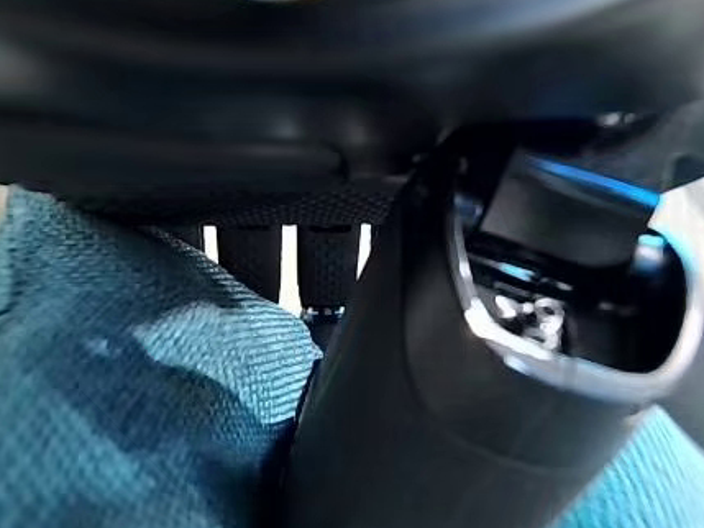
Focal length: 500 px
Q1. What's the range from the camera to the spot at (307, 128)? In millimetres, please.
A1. approx. 59 millimetres

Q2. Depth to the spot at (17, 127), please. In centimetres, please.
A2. approx. 5.8 centimetres

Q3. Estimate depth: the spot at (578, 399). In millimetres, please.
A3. approx. 53 millimetres

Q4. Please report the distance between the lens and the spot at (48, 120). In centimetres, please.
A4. approx. 5.7 centimetres

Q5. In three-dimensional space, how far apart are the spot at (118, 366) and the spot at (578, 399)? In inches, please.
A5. approx. 2.4 inches

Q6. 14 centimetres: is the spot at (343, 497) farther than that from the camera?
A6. no

